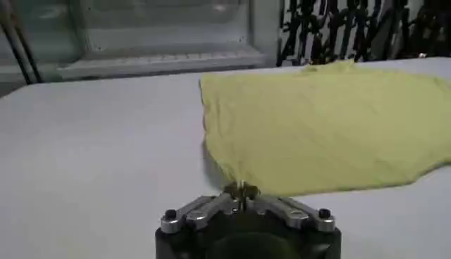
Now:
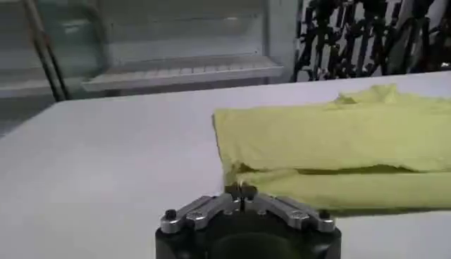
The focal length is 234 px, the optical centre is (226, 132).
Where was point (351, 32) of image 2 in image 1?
[334, 21]
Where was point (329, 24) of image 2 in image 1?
[313, 13]
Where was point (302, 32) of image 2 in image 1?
[286, 21]
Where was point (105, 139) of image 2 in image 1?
[75, 120]
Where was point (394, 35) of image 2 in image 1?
[376, 26]
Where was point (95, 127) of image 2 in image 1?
[65, 109]
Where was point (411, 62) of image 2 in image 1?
[391, 52]
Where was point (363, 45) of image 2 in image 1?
[345, 35]
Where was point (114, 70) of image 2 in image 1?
[92, 56]
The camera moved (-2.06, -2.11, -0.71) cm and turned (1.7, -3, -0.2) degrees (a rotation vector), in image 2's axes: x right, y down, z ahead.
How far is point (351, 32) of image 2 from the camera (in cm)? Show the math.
In image 1: (334, 21)
Lens distortion: small
Without the rotation = (334, 21) rotated by (-1.7, 3, 0.2) degrees = (348, 27)
Shift in y = 27 - 32 = -5 px, too small to triangulate
Estimated depth: about 113.6 cm
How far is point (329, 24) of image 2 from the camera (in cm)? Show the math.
In image 1: (313, 13)
Lens distortion: small
Without the rotation = (313, 13) rotated by (-1.7, 3, 0.2) degrees = (326, 20)
Shift in y = 20 - 24 = -4 px, too small to triangulate
Estimated depth: about 112.0 cm
